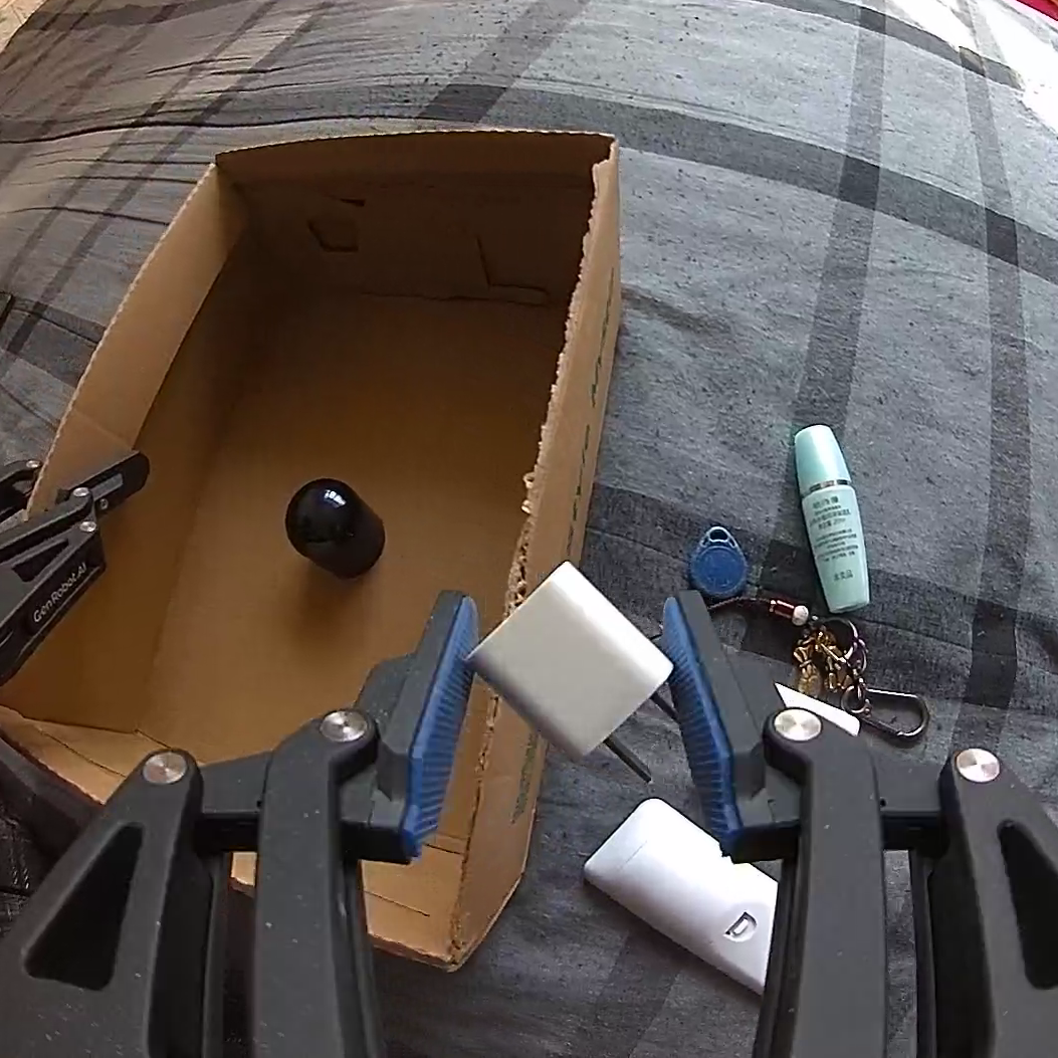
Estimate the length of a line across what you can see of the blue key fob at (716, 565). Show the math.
Actual size ≈ 2.9 cm
Edges: (696, 545), (742, 590)
Apparent size = √((742 − 696)² + (590 − 545)²) = 64 px
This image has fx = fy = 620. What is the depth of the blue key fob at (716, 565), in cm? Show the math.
Distance = focal length × actual size / apparent size = 620 × 2.9 / 64 = 28.1 cm
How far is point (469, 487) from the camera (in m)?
0.292
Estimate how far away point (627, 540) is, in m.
0.275
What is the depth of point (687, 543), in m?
0.275
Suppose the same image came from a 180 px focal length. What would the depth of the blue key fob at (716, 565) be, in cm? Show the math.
Distance = focal length × actual size / apparent size = 180 × 2.9 / 64 = 8.2 cm
